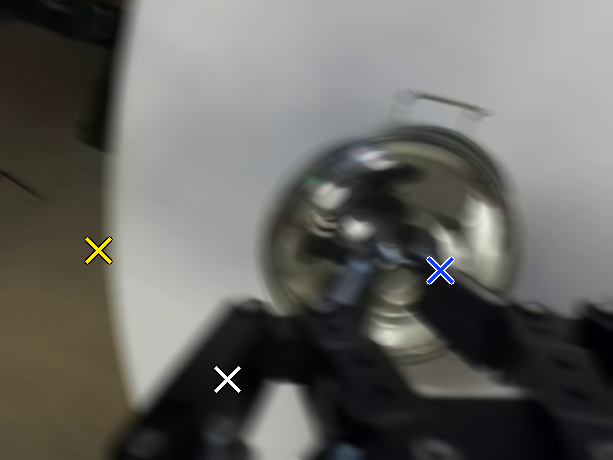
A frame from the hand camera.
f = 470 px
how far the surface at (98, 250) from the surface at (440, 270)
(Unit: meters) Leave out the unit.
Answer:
1.064
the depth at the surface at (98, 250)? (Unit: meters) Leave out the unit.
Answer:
1.078
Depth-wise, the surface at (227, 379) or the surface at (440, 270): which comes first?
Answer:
surface at (227, 379)
